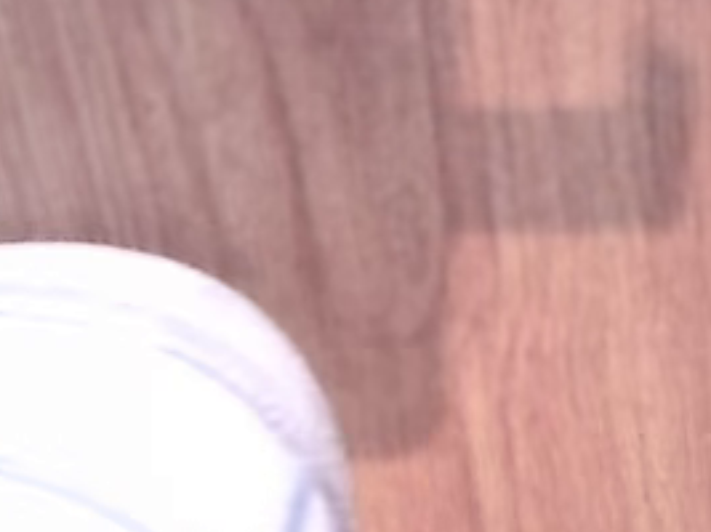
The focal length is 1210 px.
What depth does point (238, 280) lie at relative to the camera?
162 millimetres

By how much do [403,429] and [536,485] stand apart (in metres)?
0.021

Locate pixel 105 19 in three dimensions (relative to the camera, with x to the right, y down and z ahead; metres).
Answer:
(-0.032, -0.031, 0.155)

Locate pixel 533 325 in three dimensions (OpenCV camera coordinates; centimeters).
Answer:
(2.4, 0.8, 16.6)

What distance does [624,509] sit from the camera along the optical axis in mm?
173

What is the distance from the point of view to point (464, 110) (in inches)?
6.30

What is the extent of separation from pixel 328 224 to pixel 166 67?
29mm

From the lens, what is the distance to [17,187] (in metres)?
0.158

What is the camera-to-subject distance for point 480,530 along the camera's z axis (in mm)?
172

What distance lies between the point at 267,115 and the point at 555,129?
3.7 cm

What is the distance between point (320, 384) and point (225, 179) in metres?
0.031

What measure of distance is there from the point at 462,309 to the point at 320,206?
2.4 centimetres

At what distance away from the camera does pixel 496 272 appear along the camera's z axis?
0.540 ft

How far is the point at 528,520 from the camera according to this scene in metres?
0.172

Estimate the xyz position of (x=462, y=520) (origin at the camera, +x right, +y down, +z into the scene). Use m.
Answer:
(0.015, 0.036, 0.172)

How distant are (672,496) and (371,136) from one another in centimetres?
6.7

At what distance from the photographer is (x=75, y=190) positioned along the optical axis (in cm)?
15.9

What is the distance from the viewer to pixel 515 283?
16.5 centimetres
